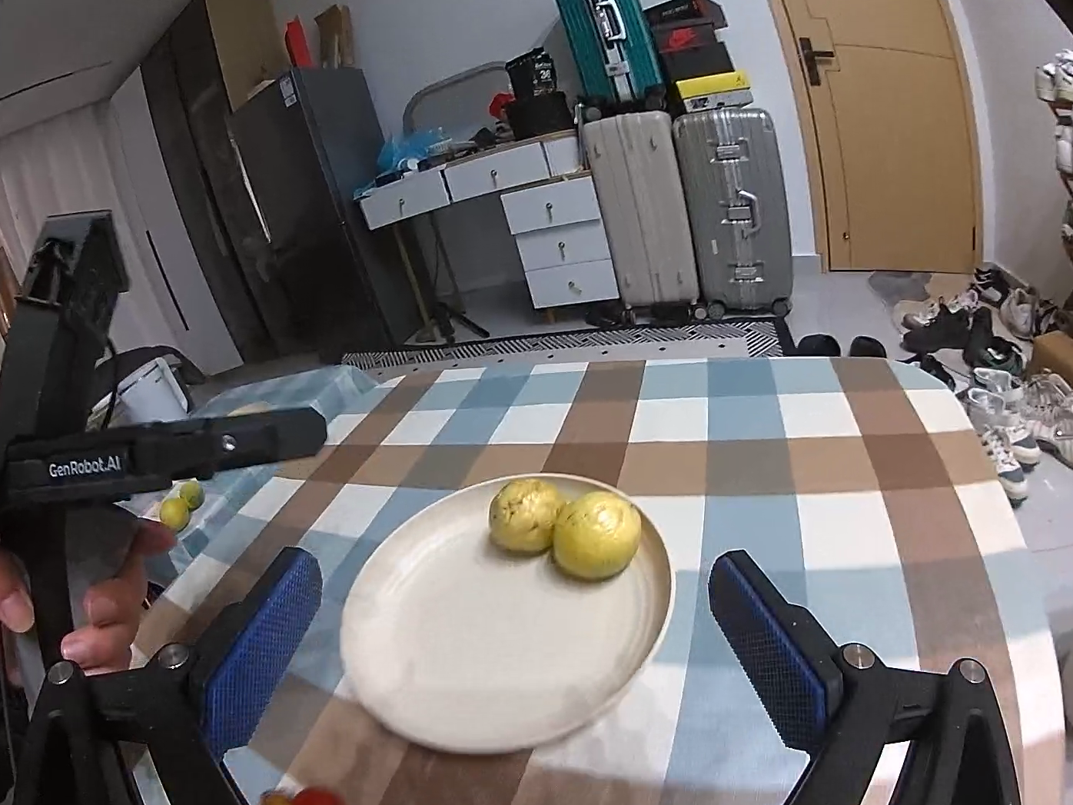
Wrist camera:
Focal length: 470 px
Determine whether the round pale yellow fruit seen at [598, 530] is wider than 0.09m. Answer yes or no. No.
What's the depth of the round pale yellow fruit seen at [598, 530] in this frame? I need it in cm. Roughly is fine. Roughly 25cm.
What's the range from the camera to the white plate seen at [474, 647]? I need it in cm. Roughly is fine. Roughly 25cm.
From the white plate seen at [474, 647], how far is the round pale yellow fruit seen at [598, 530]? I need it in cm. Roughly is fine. Roughly 10cm.
